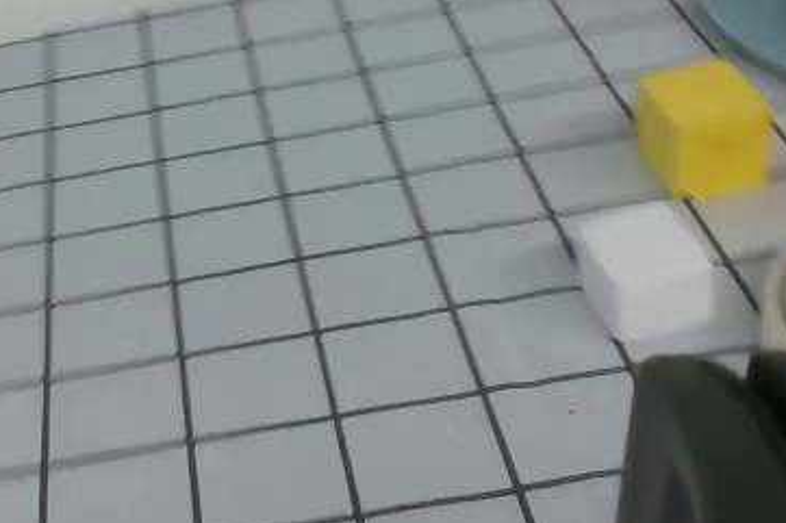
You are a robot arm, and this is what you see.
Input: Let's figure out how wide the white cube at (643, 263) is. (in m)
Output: approximately 0.042 m
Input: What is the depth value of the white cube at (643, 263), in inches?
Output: approximately 16.8 in
